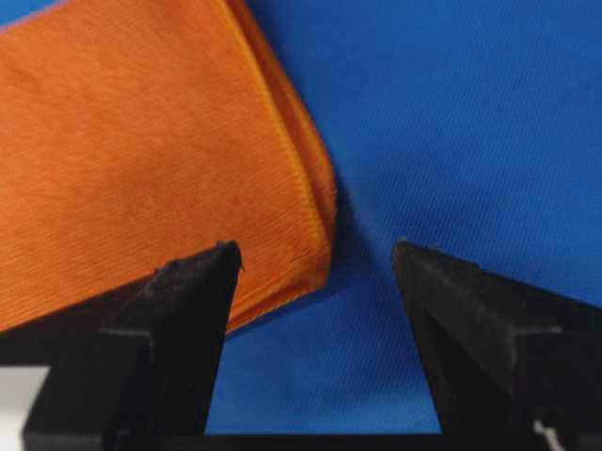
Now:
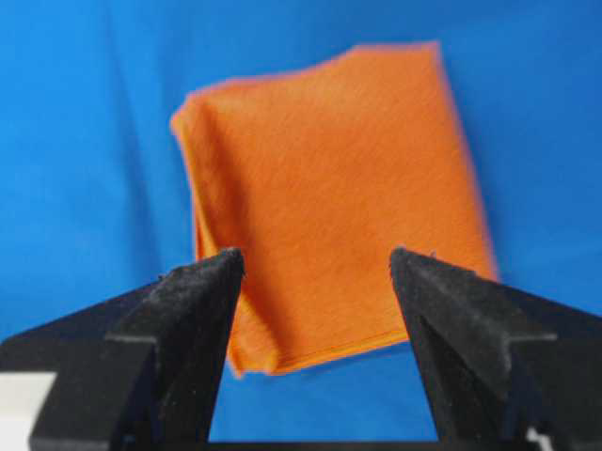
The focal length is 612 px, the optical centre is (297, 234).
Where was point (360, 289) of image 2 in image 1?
out of view
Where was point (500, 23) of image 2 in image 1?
out of view
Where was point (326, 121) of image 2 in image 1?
out of view
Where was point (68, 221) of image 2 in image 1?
out of view
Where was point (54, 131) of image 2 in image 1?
out of view
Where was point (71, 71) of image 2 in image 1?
out of view
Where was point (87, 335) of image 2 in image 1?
on the gripper
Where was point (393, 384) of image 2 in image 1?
out of view
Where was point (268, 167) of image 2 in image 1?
out of view
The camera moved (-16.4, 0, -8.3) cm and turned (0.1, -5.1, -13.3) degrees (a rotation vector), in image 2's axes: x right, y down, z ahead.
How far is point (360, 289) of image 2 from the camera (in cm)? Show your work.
Match in image 1: out of view, so can't triangulate
Depth by eye: about 29.8 cm
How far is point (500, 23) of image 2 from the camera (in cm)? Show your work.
Match in image 1: out of view, so can't triangulate
Depth by eye: about 33.0 cm
